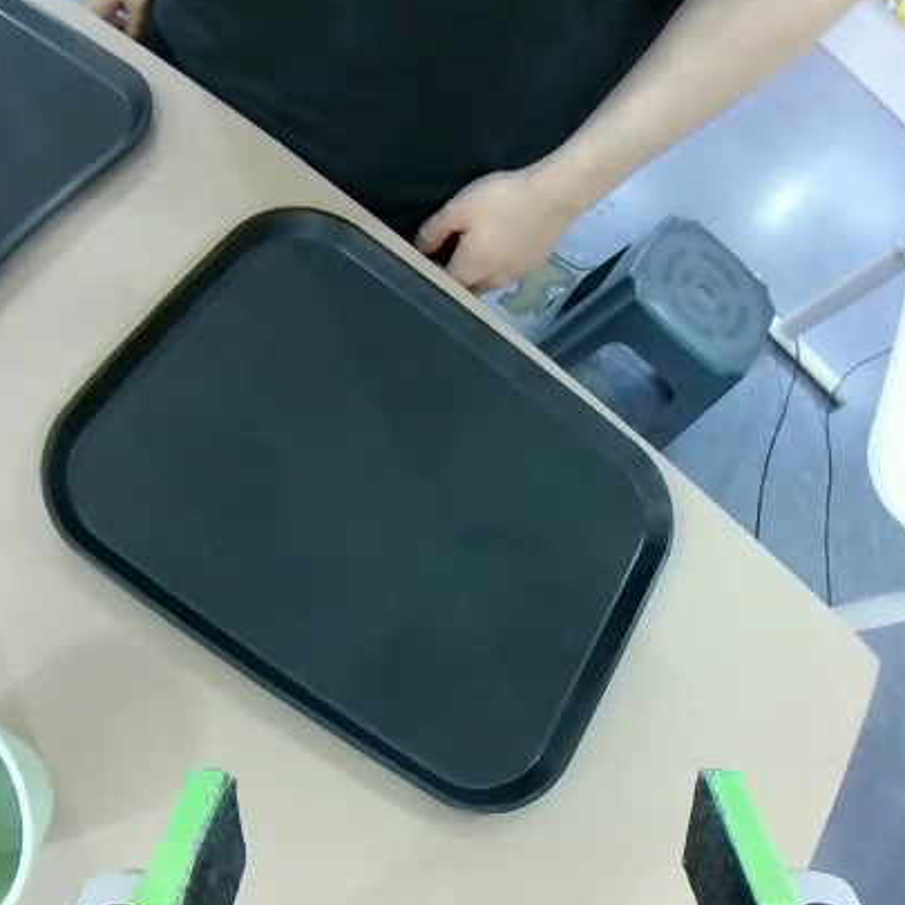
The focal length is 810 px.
Operator: Please work out how wide the tray seen at 318,463 is.
A: 617 mm
B: 345 mm
Robot: B: 345 mm
Operator: distance camera the grey stool
A: 633 mm
B: 1219 mm
Robot: B: 1219 mm
Operator: How far off is the grey stool seen at 675,298 from the tray seen at 318,463?
A: 928 mm
B: 2063 mm
C: 1384 mm
D: 623 mm
Robot: A: 928 mm
